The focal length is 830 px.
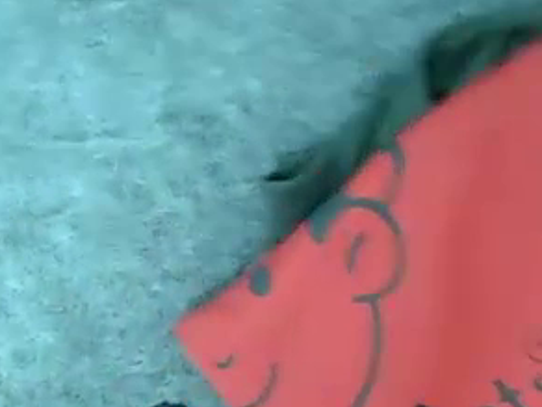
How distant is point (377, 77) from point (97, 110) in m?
0.08

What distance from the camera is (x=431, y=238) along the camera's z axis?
0.22 m

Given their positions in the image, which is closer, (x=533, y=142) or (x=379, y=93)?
(x=533, y=142)

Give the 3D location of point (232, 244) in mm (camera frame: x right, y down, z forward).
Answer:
(-12, 12, 254)

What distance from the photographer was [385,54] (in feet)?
0.83

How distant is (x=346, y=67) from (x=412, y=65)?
2.0 cm

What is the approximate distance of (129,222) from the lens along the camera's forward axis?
251 millimetres

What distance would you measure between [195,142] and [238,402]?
0.254ft

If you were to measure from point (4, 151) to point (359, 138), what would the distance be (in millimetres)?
104

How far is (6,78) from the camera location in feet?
0.81

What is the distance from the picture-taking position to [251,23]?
0.25 meters

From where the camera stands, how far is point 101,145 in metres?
0.25

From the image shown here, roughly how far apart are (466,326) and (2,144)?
0.468 feet

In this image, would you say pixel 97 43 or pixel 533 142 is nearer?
pixel 533 142

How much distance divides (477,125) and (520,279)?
4.1 centimetres

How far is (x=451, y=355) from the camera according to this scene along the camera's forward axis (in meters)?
0.23

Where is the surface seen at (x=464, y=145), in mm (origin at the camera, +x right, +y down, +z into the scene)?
(49, -14, 214)

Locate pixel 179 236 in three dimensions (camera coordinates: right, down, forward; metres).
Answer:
(-0.028, 0.010, 0.253)

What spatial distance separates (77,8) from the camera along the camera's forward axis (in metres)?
0.25

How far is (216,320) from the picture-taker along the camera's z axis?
236 mm
